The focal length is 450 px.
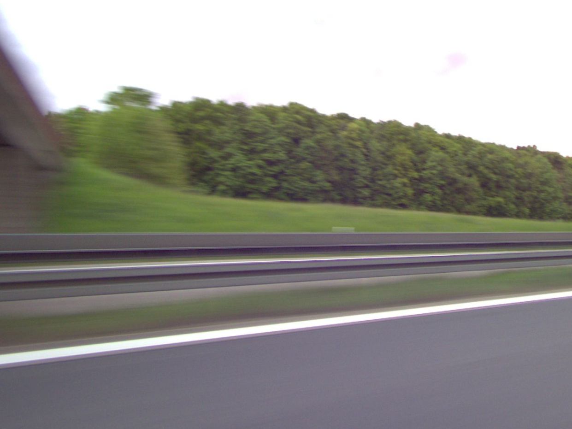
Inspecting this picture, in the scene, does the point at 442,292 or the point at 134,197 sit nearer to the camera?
the point at 442,292

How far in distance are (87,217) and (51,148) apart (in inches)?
209

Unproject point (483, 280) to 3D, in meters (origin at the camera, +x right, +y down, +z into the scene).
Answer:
(4.37, 1.40, 9.57)

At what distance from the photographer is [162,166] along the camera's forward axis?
39152mm

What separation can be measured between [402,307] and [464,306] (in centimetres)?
106

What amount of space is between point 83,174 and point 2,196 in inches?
364

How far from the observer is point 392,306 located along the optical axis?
23.5 ft

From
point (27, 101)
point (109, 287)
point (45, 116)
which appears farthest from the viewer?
point (45, 116)

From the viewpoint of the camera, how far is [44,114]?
1949 cm

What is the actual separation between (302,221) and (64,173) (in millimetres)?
13776

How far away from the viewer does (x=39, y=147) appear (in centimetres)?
1928

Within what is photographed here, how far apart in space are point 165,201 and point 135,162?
13.0 metres

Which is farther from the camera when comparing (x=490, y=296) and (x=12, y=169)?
(x=12, y=169)

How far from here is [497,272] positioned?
9243mm

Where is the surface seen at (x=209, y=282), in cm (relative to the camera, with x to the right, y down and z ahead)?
(-102, 89, 633)

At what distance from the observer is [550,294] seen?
8100 mm

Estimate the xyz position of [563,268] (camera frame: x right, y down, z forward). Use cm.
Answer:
(736, 140, 1124)

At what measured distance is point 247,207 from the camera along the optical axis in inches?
1102

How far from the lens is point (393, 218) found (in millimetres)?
30814

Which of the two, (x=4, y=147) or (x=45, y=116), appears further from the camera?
(x=45, y=116)

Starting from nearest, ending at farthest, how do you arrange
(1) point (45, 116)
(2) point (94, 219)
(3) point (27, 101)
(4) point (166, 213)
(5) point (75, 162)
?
(3) point (27, 101) → (1) point (45, 116) → (2) point (94, 219) → (4) point (166, 213) → (5) point (75, 162)

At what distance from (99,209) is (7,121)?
7.85 meters

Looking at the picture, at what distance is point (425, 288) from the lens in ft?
27.1
